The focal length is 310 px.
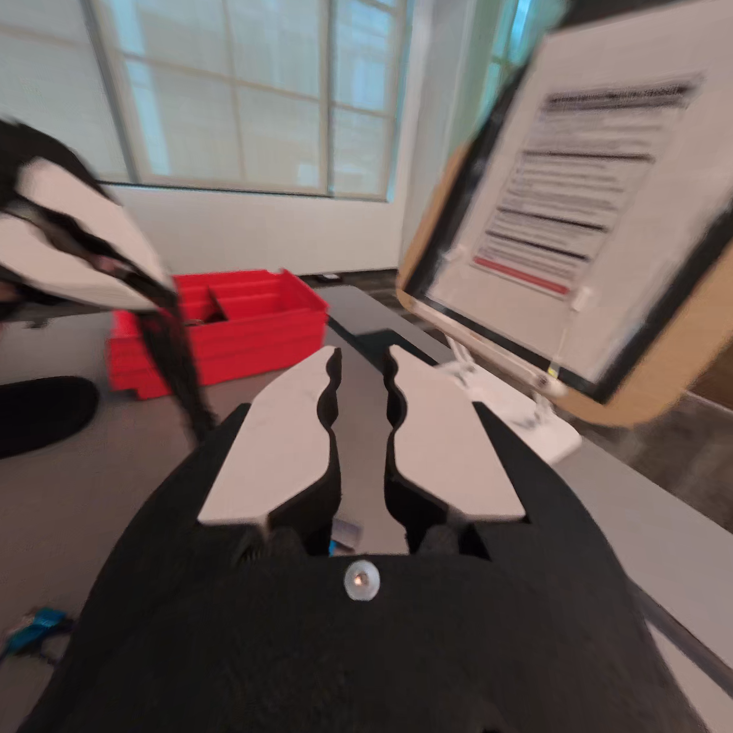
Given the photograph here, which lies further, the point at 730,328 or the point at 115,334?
the point at 115,334

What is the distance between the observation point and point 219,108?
2.261 m

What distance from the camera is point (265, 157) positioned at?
2558 millimetres

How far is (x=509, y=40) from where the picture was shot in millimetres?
3220

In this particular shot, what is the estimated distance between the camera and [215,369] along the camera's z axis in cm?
43.7

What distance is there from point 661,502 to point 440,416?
44.0 centimetres

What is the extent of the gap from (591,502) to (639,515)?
4.9cm

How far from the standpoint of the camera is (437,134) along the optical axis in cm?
288.0

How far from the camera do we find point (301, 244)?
2990mm

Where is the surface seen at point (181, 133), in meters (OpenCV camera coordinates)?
(-1.331, -1.673, 2.208)

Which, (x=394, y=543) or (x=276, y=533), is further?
(x=394, y=543)

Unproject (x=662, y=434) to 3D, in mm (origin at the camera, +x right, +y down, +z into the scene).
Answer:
(1552, 355, 1612)

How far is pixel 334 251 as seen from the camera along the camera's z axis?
3.203 m

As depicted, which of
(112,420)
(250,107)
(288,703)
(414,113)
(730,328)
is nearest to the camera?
(288,703)

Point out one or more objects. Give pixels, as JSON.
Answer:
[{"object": "red bin", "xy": [246, 317]}]

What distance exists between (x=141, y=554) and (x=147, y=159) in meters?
3.002

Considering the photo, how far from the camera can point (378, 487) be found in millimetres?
337

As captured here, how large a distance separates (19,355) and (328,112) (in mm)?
3086
